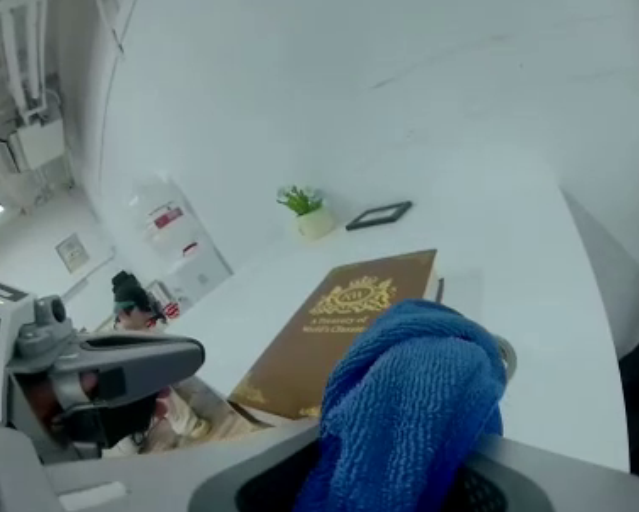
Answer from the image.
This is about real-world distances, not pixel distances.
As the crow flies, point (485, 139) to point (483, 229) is 24.6cm.
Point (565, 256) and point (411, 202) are 45.1cm apart.
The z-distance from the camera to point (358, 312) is 22.9cm.
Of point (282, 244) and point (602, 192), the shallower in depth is point (602, 192).
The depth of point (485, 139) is 45.3cm.
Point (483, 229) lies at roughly 35.4cm from the camera.
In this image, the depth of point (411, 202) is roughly 63.7cm.
